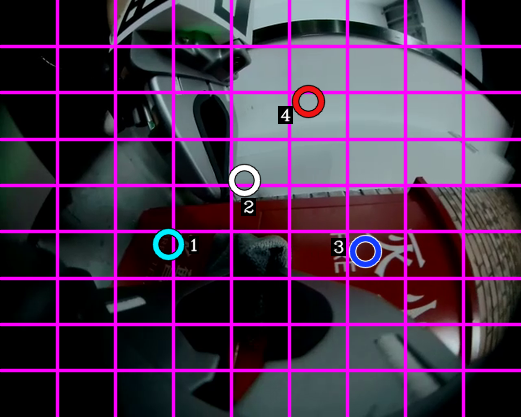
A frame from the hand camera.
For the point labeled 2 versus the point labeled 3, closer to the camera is the point labeled 3.
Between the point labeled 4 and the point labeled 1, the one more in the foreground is the point labeled 1.
